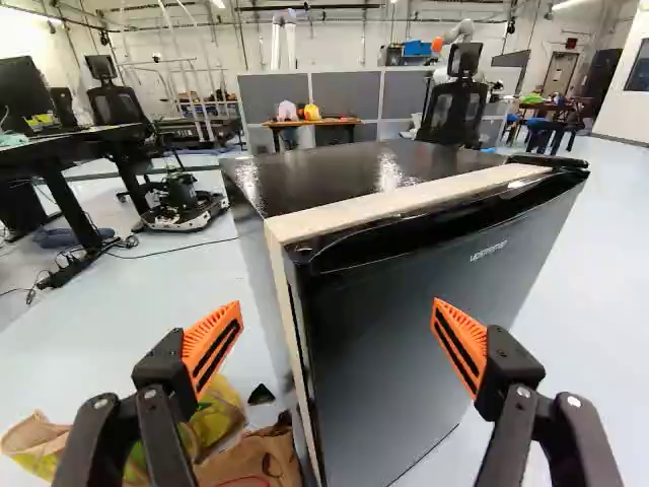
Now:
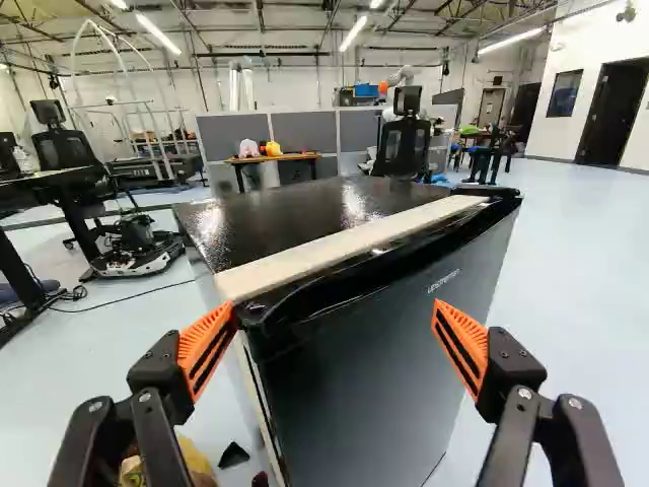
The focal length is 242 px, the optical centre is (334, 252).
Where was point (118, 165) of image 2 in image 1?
[163, 125]
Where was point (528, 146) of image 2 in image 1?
[597, 123]
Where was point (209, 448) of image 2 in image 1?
[241, 385]
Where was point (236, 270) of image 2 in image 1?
[285, 217]
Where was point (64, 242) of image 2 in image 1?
[117, 195]
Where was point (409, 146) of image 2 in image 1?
[459, 114]
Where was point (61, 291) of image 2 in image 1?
[115, 239]
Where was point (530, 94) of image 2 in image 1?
[608, 62]
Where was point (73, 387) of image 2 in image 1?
[127, 322]
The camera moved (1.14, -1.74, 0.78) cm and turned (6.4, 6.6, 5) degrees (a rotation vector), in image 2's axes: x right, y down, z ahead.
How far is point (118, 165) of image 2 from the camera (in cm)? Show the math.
Same point in image 1: (163, 125)
Lens distortion: small
With the camera's turn undone = (163, 125) rotated by (-6.4, -6.6, -5) degrees = (117, 164)
Disparity in x = 117 - 118 = -1 px, too small to triangulate
Depth by eye: about 421.5 cm
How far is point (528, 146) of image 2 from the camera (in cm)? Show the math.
Same point in image 1: (597, 123)
Lens distortion: too large to triangulate
Depth by eye: about 674.9 cm
